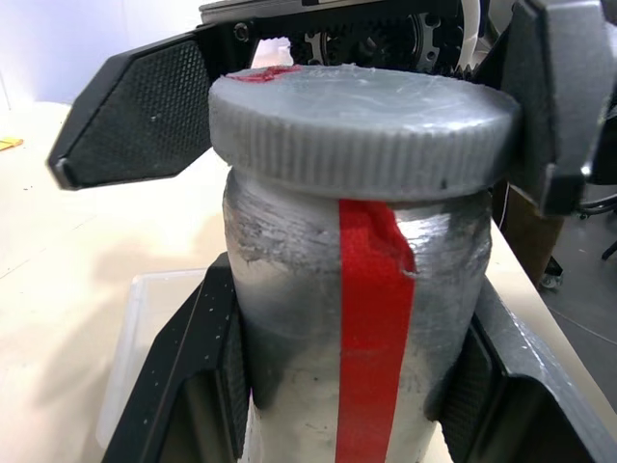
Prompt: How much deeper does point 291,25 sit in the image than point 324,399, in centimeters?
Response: 4 cm

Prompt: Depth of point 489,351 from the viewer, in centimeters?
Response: 6 cm

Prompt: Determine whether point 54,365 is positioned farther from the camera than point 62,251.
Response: No

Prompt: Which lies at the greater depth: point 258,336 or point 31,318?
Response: Point 31,318

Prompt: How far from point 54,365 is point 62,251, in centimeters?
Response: 13 cm

